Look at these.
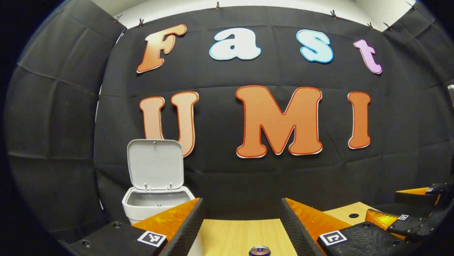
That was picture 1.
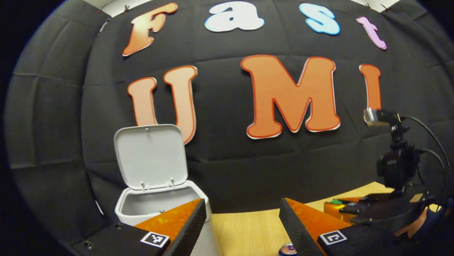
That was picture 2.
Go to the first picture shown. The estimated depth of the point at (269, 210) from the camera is 66 centimeters.
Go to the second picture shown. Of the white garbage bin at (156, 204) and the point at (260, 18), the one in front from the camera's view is the white garbage bin at (156, 204).
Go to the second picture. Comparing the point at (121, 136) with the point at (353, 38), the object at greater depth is the point at (353, 38).
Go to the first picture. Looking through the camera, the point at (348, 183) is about 61 centimeters away.
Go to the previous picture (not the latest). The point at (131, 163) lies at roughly 49 centimeters from the camera.
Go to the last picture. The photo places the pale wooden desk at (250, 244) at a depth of 42 centimeters.
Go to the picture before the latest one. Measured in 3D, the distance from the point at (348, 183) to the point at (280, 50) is 86 centimeters.
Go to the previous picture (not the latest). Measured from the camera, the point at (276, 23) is 65 centimeters away.
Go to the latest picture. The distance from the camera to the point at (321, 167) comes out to 57 centimeters.
